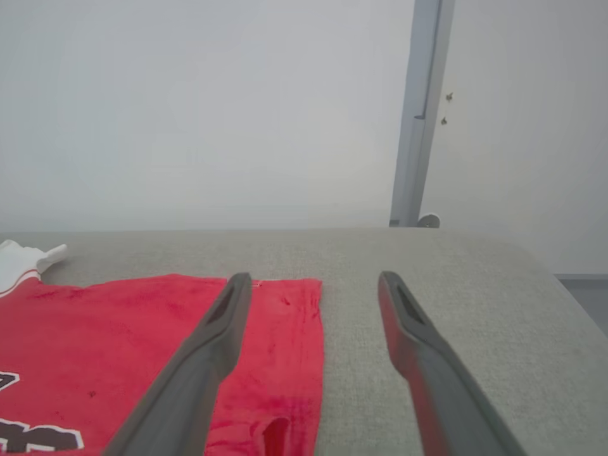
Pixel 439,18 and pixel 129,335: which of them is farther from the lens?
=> pixel 439,18
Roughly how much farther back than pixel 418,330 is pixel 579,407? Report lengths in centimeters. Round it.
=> 13 centimetres
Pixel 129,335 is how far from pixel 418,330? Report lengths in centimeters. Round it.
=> 27 centimetres
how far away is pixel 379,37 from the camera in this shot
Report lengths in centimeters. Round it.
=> 47 centimetres
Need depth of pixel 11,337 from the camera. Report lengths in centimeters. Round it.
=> 27 centimetres
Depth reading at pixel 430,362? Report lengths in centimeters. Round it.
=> 7 centimetres
